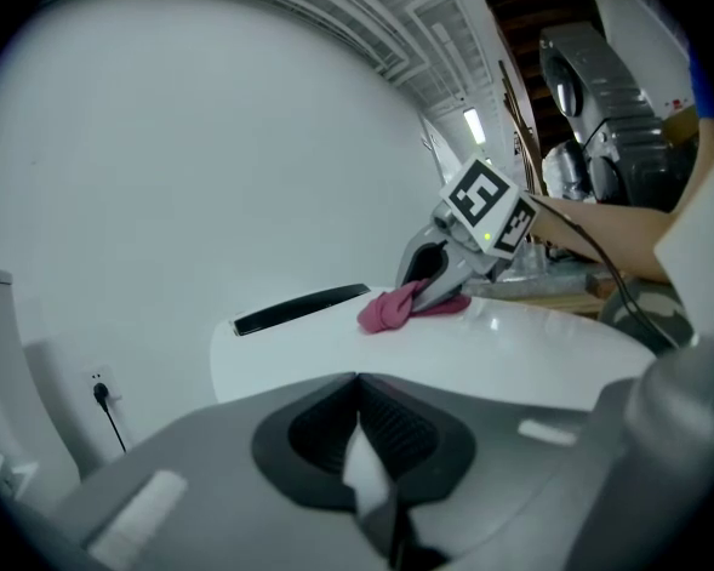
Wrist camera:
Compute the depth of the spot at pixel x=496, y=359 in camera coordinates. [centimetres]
13.2cm
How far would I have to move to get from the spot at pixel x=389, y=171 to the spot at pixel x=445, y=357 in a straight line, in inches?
49.2in
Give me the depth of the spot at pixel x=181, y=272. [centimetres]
35.3cm
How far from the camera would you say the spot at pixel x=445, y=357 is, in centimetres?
15.1cm
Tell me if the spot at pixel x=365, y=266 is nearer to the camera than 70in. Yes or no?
yes
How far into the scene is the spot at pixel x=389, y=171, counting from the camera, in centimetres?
108.3cm
